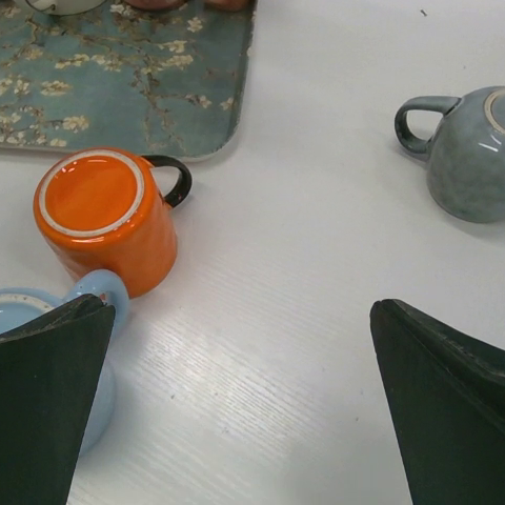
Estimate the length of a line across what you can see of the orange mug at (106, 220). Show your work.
Physical span ≈ 8.3 cm
Edges: (96, 269), (121, 150)
Span in the image = √((121 − 96)² + (269 − 150)²) = 122 px
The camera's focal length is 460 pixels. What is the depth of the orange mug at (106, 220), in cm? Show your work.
Distance = focal length × physical span / span in the image = 460 × 8.3 / 122 = 31.3 cm
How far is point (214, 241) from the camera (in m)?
0.375
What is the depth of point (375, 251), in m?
0.369
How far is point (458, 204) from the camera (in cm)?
36.4
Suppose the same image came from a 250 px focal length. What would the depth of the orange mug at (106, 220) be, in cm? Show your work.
Distance = focal length × physical span / span in the image = 250 × 8.3 / 122 = 17.0 cm
